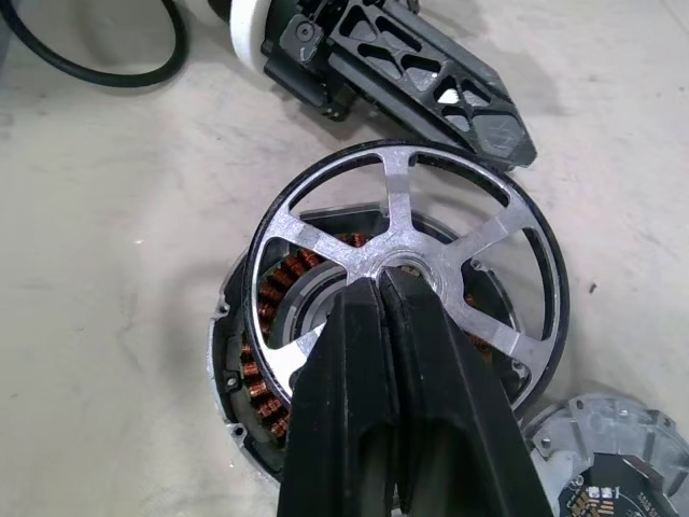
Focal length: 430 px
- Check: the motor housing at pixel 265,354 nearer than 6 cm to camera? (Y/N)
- N
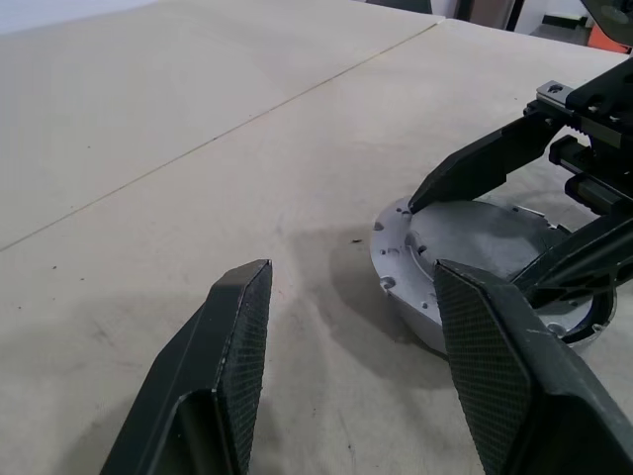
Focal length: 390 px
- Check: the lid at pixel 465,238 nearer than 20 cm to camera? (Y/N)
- Y
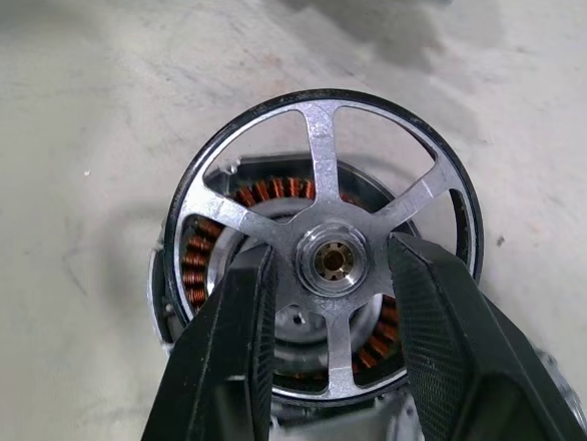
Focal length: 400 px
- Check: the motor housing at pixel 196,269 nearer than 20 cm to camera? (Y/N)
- Y
